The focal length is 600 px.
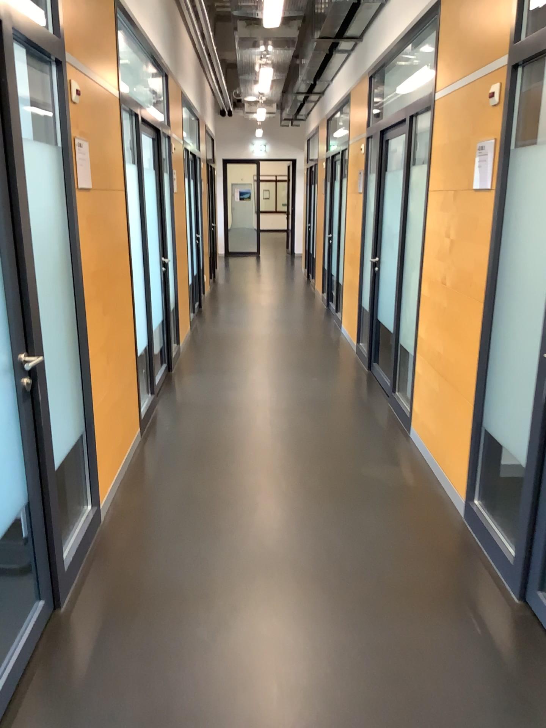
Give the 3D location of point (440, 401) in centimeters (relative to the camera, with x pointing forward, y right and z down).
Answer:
(333, 94, 25)

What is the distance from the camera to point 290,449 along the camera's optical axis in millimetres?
3809

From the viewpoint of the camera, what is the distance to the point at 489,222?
2660 mm

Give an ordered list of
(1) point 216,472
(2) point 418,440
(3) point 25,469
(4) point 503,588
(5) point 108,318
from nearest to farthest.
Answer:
(3) point 25,469
(4) point 503,588
(5) point 108,318
(1) point 216,472
(2) point 418,440

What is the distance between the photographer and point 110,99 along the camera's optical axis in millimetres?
3139

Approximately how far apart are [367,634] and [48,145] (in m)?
2.23

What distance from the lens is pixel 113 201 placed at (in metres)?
3.22

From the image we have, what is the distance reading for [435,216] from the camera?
326 centimetres

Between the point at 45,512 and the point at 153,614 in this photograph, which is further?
the point at 153,614

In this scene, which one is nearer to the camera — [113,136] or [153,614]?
[153,614]

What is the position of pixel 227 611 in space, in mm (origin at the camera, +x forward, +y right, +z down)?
(2322, -171, 986)

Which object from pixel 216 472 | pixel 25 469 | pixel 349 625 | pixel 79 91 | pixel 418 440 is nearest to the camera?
pixel 25 469

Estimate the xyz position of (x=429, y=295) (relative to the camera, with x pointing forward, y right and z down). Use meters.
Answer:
(3.40, 0.89, -0.34)

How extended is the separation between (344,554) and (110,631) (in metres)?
1.05

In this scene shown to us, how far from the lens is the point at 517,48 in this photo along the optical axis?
7.86 ft

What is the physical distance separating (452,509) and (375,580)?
770 mm

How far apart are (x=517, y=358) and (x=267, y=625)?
1.46 m

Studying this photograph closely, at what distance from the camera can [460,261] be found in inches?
121

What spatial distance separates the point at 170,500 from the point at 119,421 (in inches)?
20.6

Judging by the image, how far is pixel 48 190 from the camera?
2.35 m

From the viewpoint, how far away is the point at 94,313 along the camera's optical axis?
3018mm

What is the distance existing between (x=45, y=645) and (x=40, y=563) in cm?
28

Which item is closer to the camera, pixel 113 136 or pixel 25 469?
pixel 25 469
